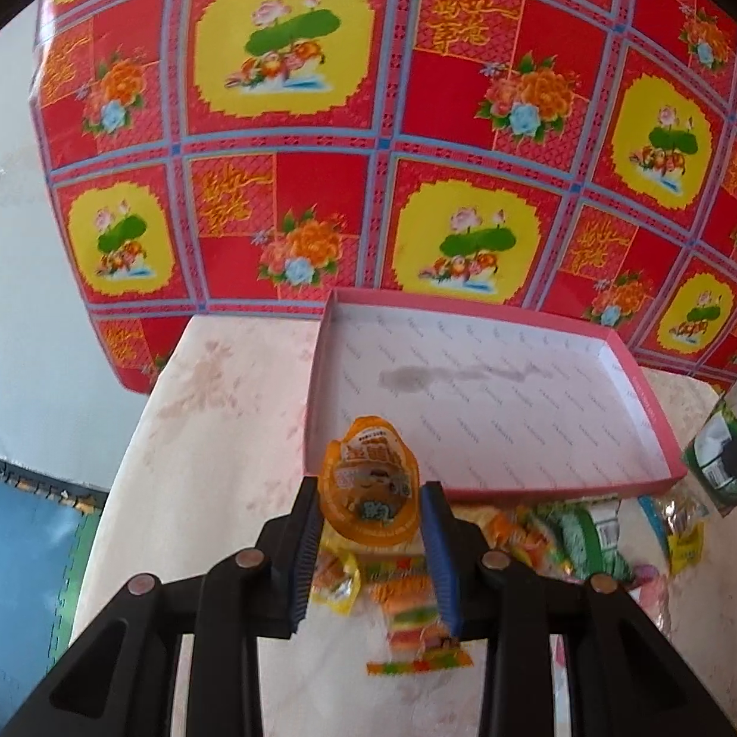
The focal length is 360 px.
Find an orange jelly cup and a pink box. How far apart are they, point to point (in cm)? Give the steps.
Orange jelly cup: at (372, 487), depth ≈ 11.3 cm
Pink box: at (646, 406), depth ≈ 25.2 cm
Difference in the image plane ≈ 24.3 cm
Depth difference = 25.2 − 11.3 = 13.9 cm
Distance = √(difference in the image plane² + depth difference²) = √(24.3² + 13.9²) = 28.0 cm
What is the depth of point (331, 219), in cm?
24.4
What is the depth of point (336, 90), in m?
0.171
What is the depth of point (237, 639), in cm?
5.3
